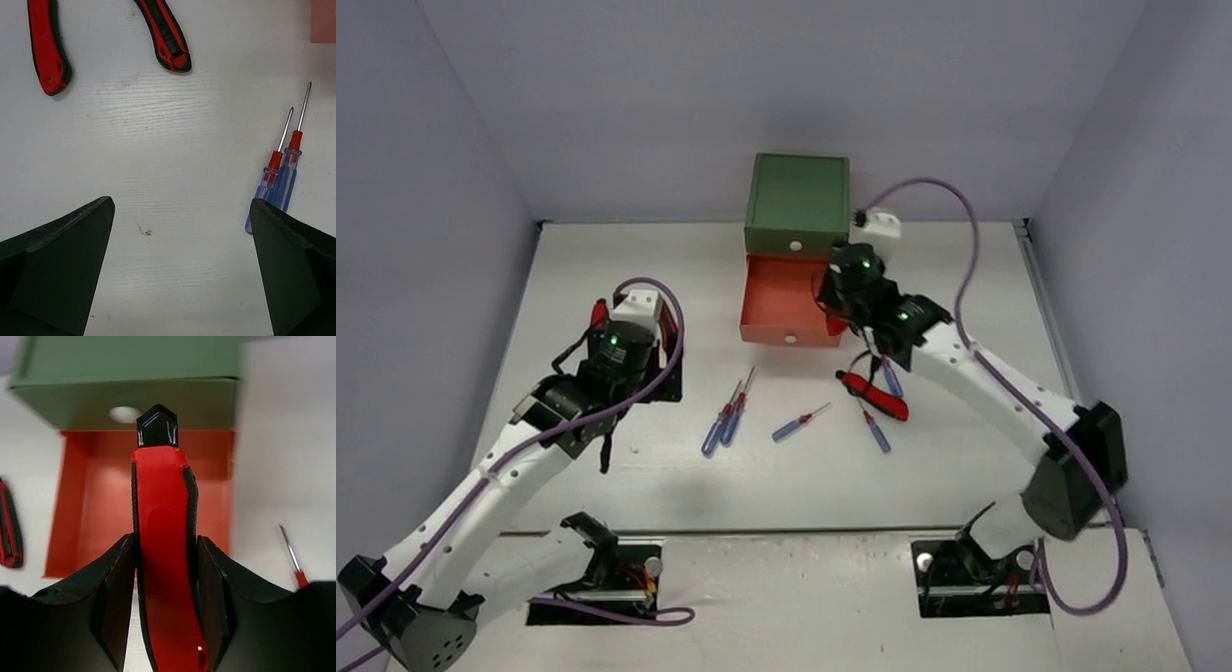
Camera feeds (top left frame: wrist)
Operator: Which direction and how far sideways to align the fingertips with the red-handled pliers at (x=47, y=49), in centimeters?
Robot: 16.8 cm to the left.
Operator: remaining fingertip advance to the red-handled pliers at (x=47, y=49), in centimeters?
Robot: 23.7 cm.
